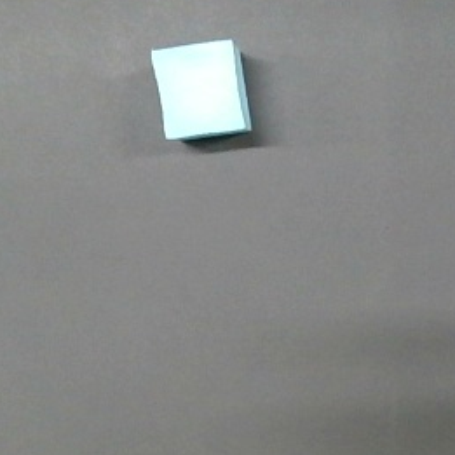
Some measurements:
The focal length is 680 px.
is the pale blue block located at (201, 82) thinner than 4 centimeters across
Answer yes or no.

No

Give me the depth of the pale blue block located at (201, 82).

Approx. 47 centimeters

